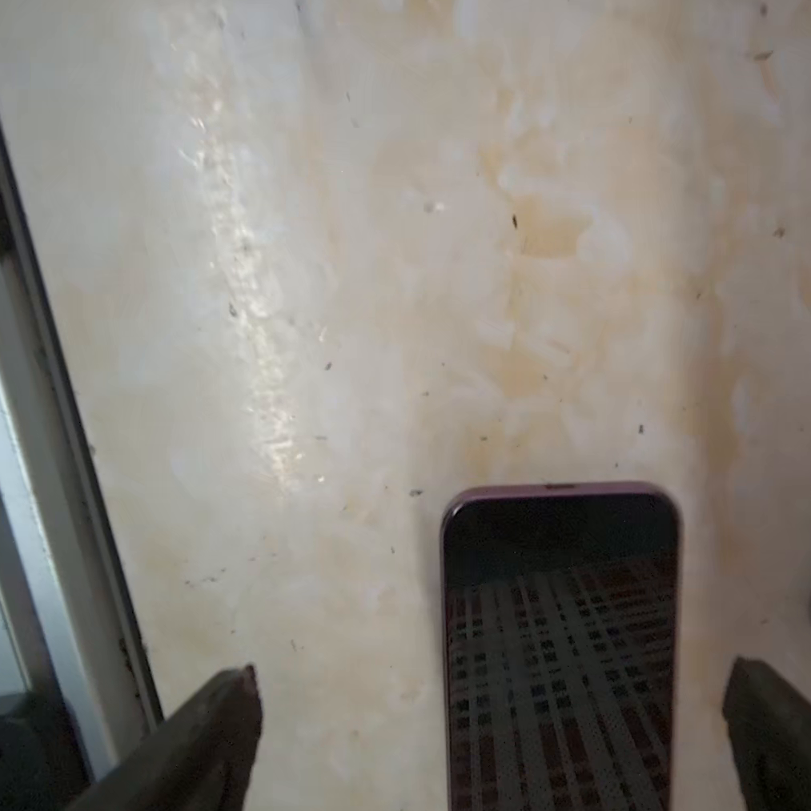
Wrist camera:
hand lined up w/ the phone at (560, 560) to within 2 centimetres? Reply YES or NO.
NO
In the direction the gripper is pointing, how far off is the phone at (560, 560) in centimetres? Digits only.
6.7
